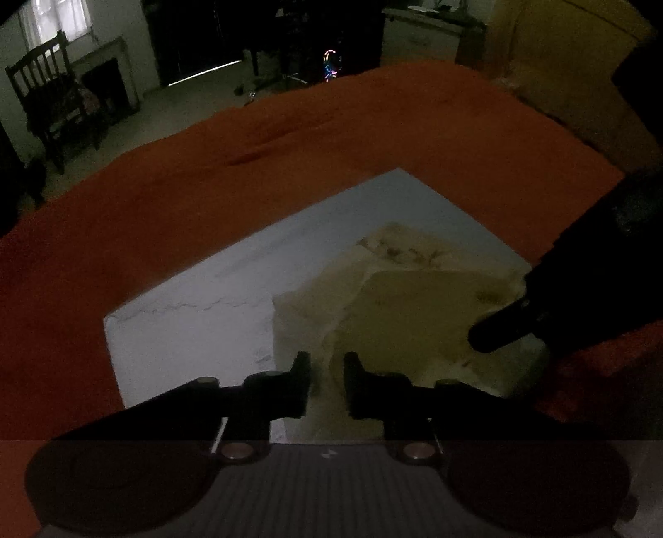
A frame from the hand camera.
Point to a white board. column 199, row 315
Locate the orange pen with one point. not in this picture
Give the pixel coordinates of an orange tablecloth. column 207, row 178
